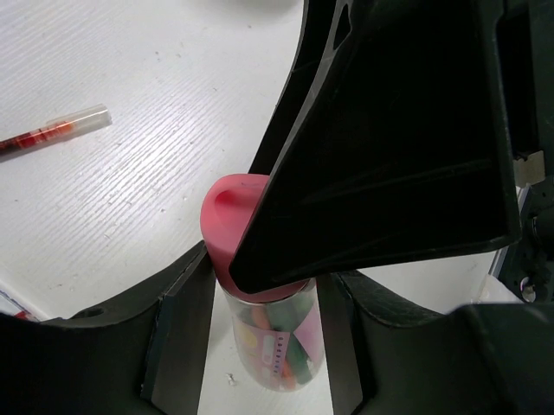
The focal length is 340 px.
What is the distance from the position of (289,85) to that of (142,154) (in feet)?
0.605

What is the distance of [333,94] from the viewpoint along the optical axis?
3.13 inches

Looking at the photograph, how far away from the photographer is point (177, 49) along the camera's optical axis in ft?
1.014

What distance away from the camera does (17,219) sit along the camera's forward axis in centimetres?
23.4

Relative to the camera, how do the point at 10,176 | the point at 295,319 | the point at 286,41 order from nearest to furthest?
the point at 295,319
the point at 10,176
the point at 286,41

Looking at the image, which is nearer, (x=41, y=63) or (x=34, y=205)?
(x=34, y=205)

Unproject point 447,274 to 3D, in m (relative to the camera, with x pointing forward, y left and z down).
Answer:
(0.357, -0.179, 0.066)

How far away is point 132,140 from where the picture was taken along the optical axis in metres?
0.275

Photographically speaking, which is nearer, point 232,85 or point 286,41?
point 232,85

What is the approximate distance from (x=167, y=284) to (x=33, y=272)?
19.3 centimetres

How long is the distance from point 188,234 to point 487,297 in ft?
1.064

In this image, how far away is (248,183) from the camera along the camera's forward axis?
0.130 meters

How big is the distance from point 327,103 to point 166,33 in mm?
292

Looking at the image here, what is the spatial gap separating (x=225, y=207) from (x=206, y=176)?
0.566 feet

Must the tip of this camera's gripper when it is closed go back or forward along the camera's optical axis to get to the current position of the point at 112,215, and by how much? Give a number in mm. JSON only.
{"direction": "forward", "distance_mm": 107}

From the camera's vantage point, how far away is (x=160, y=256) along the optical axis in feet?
0.857

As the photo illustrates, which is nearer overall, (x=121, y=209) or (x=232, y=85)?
(x=121, y=209)

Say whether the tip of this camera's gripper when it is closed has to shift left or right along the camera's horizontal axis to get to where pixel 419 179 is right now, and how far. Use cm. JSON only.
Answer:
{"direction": "right", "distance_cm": 4.0}

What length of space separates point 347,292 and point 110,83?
0.279 metres

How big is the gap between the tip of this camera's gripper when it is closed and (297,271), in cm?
4.7

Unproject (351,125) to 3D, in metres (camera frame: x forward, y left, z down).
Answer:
(0.082, -0.017, -0.021)

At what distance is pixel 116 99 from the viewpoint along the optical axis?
0.912ft

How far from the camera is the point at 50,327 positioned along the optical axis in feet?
0.123

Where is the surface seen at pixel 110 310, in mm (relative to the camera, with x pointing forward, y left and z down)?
(76, 38, 22)

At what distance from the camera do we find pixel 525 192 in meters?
0.436

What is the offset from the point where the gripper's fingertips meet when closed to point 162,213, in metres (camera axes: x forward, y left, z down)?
(0.120, 0.088, -0.016)

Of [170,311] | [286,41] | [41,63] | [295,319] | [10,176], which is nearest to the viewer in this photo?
[170,311]
